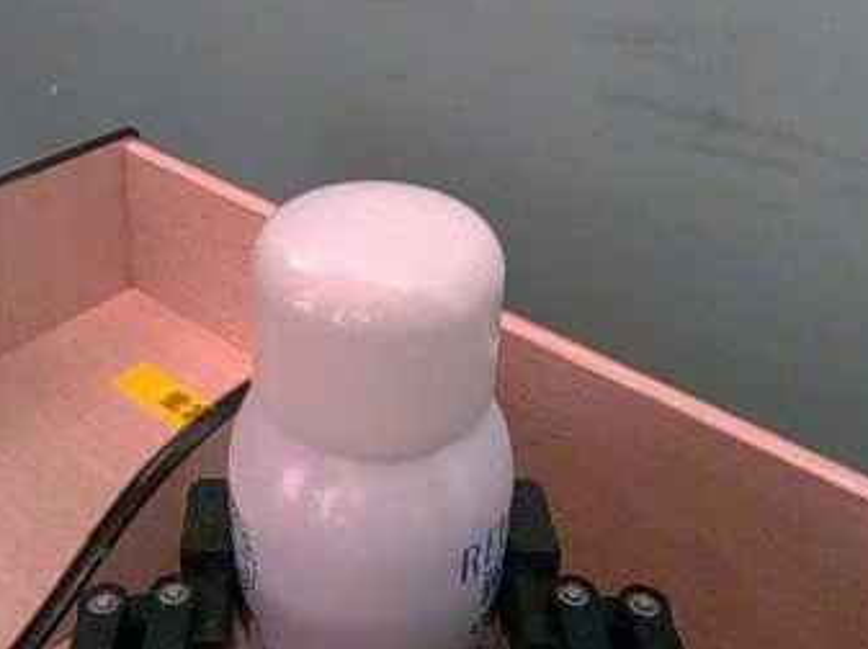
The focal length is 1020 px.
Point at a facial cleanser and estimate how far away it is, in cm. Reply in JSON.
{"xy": [372, 405], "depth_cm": 12.3}
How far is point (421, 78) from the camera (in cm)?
34.0
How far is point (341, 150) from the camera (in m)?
0.378
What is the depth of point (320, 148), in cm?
38.6
